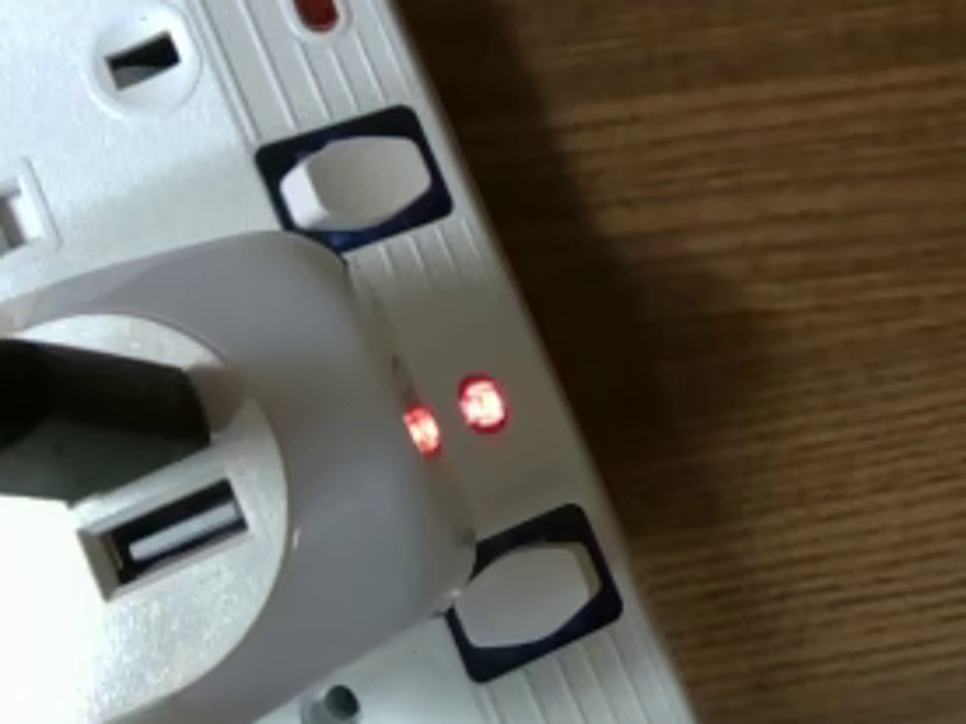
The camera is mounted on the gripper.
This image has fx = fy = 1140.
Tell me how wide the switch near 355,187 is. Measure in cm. I'd put it at 1.1 cm.
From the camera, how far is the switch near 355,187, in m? It's about 0.138 m away.
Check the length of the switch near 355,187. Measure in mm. I make the switch near 355,187 about 18 mm.
